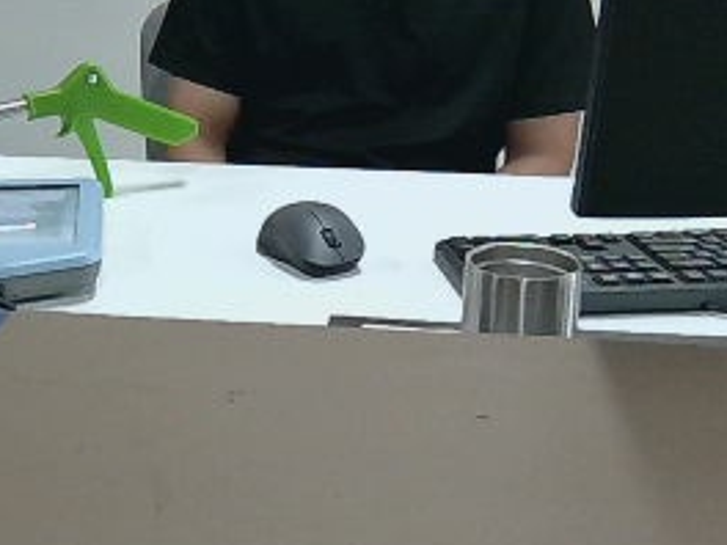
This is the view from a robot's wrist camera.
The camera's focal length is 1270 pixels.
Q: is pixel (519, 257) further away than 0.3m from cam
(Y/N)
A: Y.
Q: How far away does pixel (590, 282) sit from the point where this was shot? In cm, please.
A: Approximately 91.7cm.
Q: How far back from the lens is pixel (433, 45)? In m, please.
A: Estimated at 1.462m.
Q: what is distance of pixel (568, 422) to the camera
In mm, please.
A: Its depth is about 499mm.
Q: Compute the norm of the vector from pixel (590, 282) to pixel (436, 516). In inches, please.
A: My estimate is 20.2in.
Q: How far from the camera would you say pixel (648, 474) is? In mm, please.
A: It's roughly 462mm from the lens.
